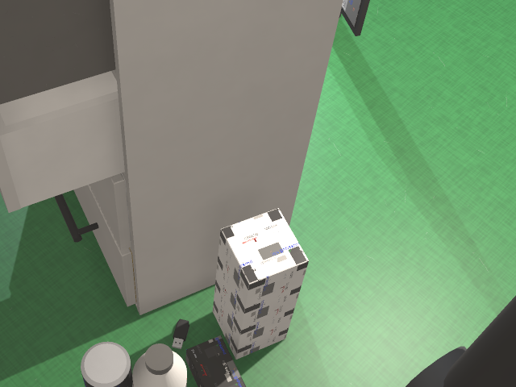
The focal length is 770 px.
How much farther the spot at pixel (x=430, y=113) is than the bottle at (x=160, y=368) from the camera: 17.6 in.
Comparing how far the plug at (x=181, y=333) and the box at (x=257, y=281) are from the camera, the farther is the plug.
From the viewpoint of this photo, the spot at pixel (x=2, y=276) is 40.2 in away.
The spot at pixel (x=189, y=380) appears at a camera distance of 38.0 in.
